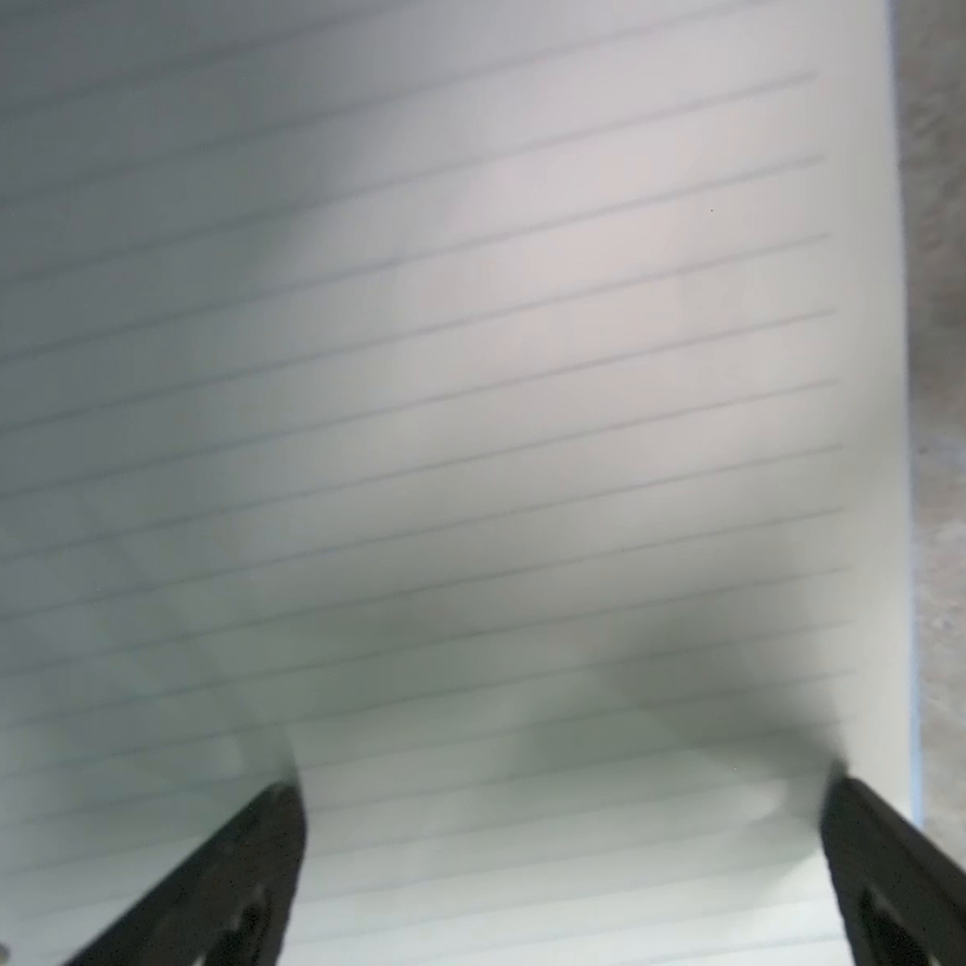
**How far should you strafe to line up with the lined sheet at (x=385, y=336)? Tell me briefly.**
About 1.0 in left, I think.

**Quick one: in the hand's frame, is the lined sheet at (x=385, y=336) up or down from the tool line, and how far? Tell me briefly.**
Around 2.8 in up, I think.

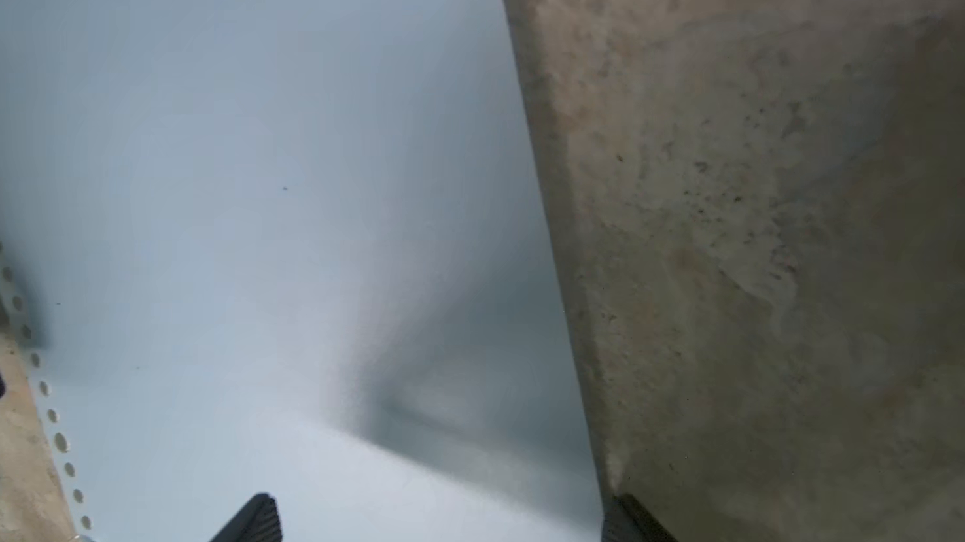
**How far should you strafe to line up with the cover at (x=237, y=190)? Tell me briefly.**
About 2.0 in left, I think.

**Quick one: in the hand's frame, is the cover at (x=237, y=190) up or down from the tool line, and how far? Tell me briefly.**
Around 2.2 in up, I think.

